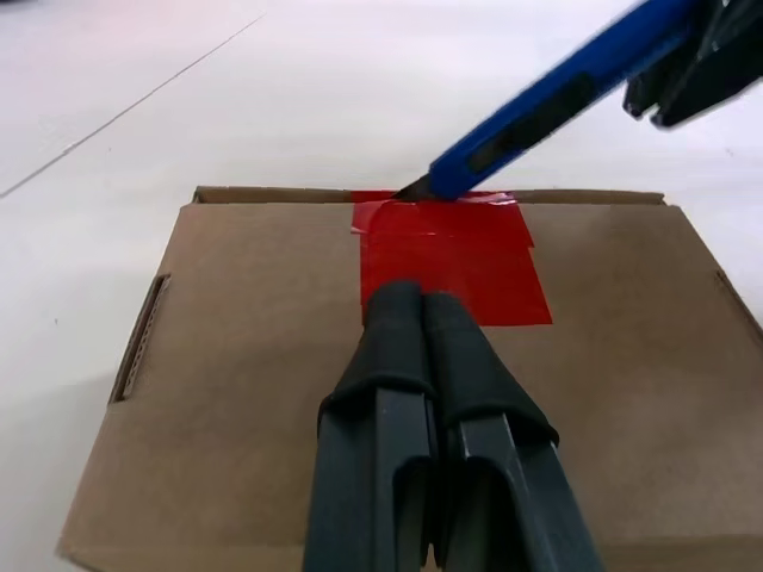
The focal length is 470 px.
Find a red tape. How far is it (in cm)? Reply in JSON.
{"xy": [447, 256], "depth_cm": 12.7}
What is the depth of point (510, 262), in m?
0.127
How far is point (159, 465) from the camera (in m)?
0.087
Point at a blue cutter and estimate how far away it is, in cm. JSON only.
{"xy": [560, 101], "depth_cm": 13.2}
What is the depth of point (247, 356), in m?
0.104
